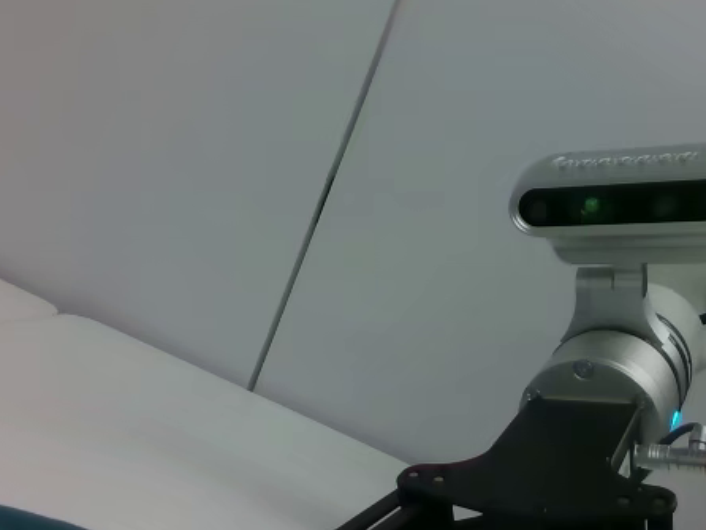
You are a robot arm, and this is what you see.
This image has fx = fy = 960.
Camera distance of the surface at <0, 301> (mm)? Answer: About 838 millimeters.
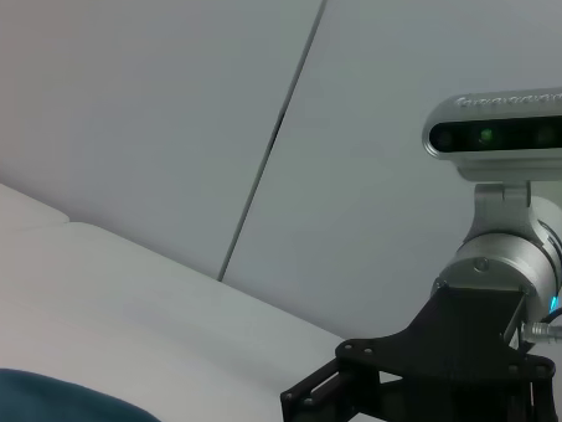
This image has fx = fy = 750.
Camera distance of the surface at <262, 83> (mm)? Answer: About 848 millimeters.
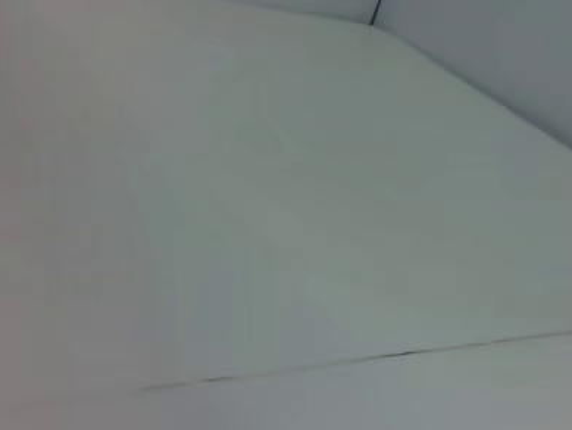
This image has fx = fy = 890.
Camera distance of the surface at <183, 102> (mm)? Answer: About 668 millimeters.
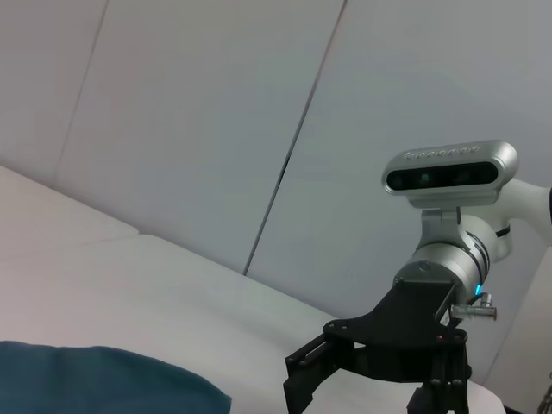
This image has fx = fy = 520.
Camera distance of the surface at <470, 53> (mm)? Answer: About 743 millimeters.
